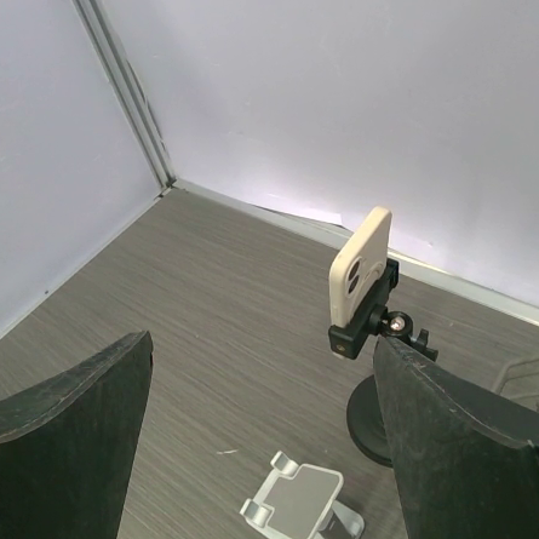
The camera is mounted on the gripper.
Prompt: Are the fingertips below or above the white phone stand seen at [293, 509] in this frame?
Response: Above.

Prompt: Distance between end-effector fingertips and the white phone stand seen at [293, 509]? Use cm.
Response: Approximately 29.8 centimeters.

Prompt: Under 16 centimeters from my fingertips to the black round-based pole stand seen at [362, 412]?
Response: no

